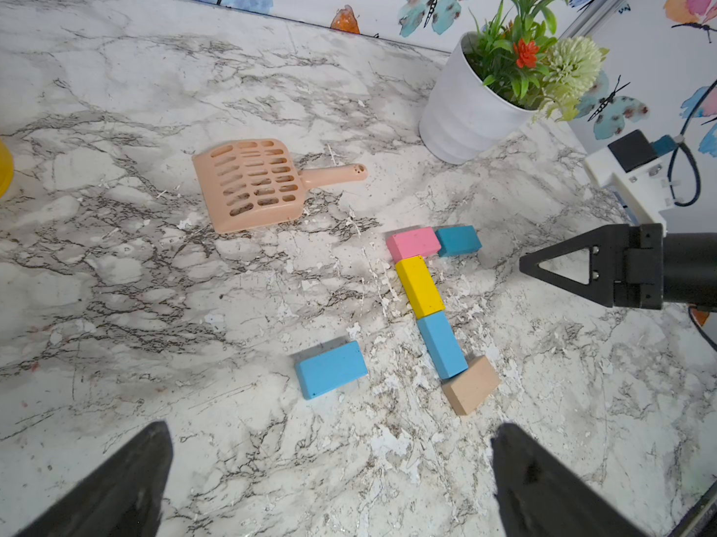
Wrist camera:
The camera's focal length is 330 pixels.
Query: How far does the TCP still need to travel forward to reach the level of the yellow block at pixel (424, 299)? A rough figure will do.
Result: 220 millimetres
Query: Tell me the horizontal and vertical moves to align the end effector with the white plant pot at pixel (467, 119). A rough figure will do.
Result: right by 173 millimetres / up by 37 millimetres
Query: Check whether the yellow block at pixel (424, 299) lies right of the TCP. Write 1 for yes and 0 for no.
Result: 1
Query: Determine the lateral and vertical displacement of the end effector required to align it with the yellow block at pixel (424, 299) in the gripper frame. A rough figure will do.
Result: right by 98 millimetres / down by 109 millimetres
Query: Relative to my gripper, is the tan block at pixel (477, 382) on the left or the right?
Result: right
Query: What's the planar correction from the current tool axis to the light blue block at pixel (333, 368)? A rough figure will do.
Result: right by 3 millimetres / down by 123 millimetres
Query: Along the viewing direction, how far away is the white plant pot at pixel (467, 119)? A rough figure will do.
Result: 413 millimetres
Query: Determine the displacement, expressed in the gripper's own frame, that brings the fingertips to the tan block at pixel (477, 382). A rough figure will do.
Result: right by 145 millimetres / down by 168 millimetres / forward by 171 millimetres
